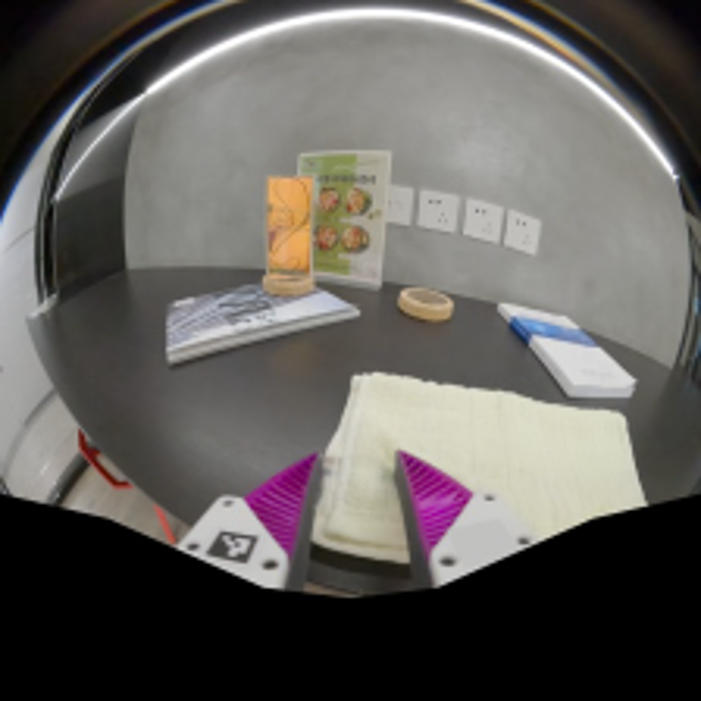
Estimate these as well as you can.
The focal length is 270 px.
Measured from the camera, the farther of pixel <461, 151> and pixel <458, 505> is pixel <461, 151>.
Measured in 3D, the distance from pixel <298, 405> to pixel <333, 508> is 12 cm.
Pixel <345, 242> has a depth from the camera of 56 cm.
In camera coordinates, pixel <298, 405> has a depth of 26 cm.
